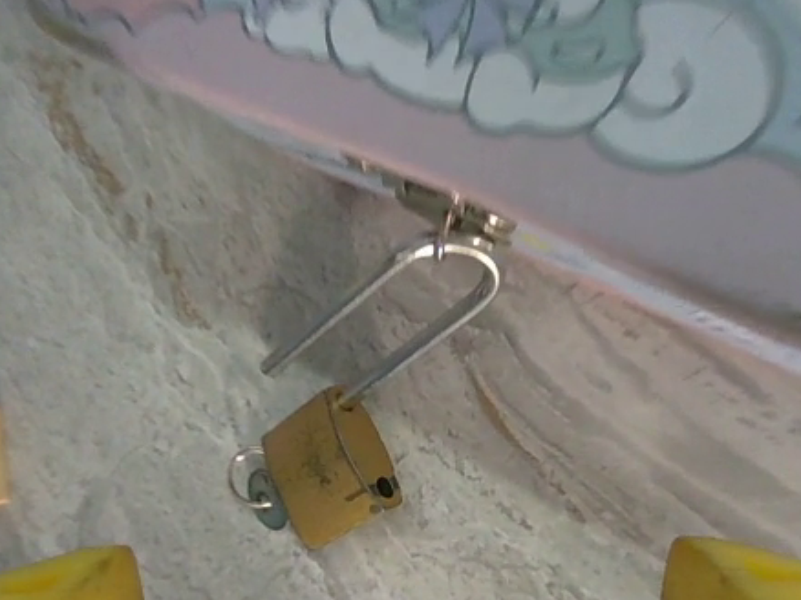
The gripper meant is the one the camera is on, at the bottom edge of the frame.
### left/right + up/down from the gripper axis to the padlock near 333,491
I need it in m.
Left by 0.014m; down by 0.030m.

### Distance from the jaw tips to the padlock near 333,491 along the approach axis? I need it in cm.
About 5.4cm.

